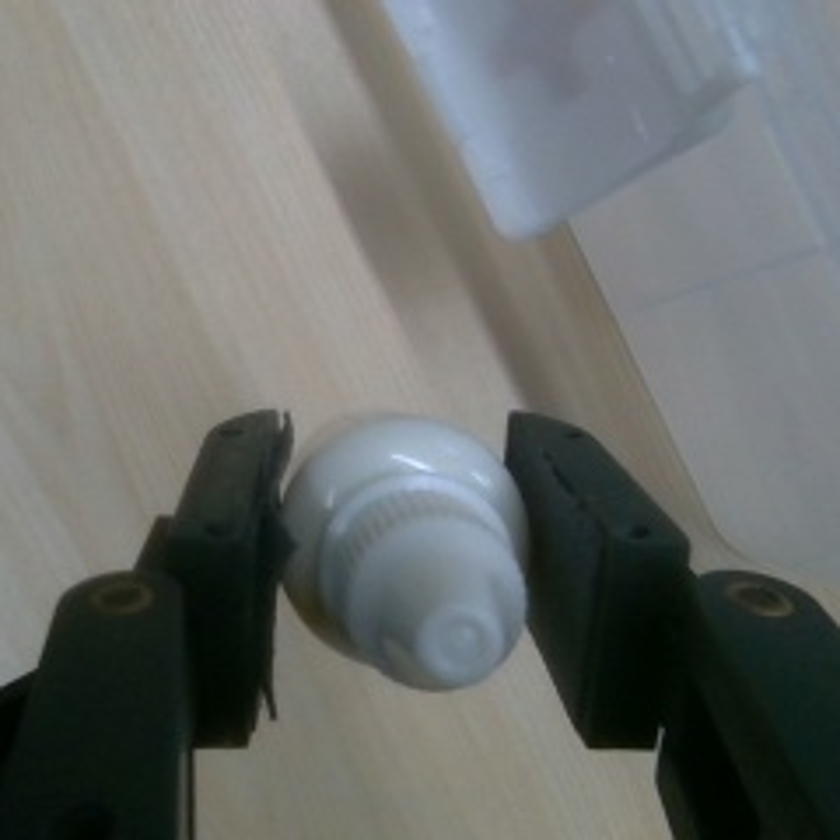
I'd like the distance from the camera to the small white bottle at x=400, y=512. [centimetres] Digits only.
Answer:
8.0
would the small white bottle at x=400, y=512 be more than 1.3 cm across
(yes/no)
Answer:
yes
